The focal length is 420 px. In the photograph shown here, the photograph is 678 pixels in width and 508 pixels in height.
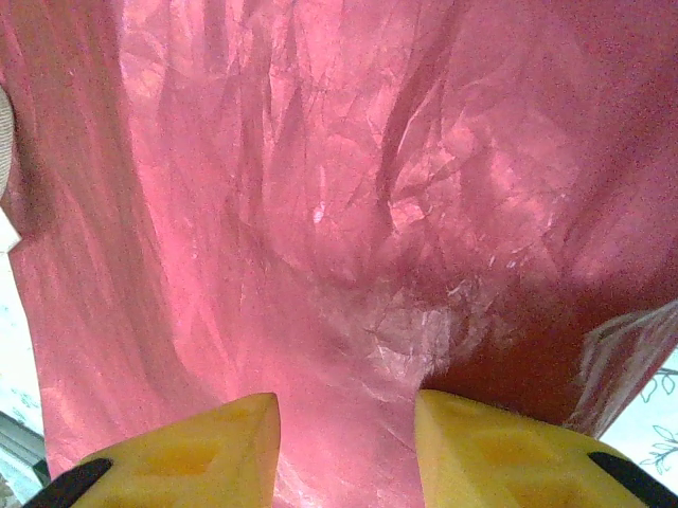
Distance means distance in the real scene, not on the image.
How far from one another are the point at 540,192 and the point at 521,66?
0.80 inches

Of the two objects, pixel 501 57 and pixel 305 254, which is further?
pixel 305 254

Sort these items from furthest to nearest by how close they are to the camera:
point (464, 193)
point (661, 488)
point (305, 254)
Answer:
point (305, 254)
point (464, 193)
point (661, 488)

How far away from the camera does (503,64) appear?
2.57 inches

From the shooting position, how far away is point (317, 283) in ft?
0.328

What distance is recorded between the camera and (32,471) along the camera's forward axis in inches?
18.60

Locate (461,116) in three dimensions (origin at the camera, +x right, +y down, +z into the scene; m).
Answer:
(0.021, -0.024, 0.072)

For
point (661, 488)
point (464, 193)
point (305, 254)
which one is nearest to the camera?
point (661, 488)

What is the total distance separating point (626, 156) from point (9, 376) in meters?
0.467

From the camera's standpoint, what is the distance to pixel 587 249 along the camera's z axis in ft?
0.231

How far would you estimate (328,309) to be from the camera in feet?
0.334

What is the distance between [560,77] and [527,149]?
0.038 ft

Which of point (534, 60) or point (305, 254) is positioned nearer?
point (534, 60)

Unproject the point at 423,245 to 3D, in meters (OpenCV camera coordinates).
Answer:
(0.016, -0.002, 0.084)

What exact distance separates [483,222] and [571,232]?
0.048 ft

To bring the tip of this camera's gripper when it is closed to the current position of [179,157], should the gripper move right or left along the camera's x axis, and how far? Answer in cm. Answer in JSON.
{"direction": "left", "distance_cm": 4.4}

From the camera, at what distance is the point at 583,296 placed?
7.4 cm

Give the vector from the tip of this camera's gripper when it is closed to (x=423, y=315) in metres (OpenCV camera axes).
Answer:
(0.016, -0.022, -0.004)

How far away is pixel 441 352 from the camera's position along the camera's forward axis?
0.091 meters

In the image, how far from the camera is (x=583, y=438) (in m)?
0.068

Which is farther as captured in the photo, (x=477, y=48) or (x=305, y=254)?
(x=305, y=254)

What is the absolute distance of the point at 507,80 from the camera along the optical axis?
66 mm

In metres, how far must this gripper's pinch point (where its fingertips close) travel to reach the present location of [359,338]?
0.017

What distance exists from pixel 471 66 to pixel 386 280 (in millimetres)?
45

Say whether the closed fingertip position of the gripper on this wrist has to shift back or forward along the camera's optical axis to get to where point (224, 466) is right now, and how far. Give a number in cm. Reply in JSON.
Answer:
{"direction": "back", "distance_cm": 3.1}

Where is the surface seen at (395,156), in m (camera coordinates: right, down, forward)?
(0.010, -0.019, 0.079)

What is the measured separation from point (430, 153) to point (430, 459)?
59 mm
